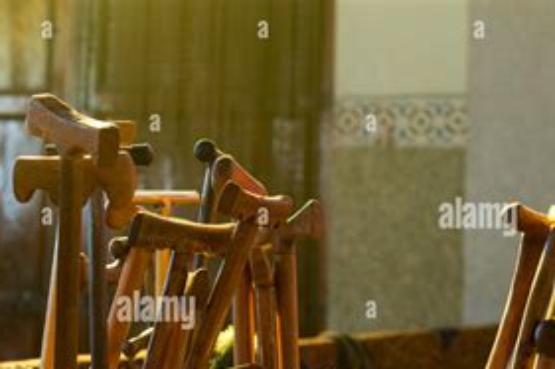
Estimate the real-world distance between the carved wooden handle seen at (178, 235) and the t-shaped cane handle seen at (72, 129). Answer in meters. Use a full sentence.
The carved wooden handle seen at (178, 235) and the t-shaped cane handle seen at (72, 129) are 0.188 m apart.
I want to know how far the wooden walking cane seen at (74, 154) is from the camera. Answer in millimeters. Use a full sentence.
Measured from the camera, the wooden walking cane seen at (74, 154) is 2332 mm away.
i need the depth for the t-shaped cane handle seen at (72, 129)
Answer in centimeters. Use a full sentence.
The distance between the lens and the t-shaped cane handle seen at (72, 129) is 232.8 cm.
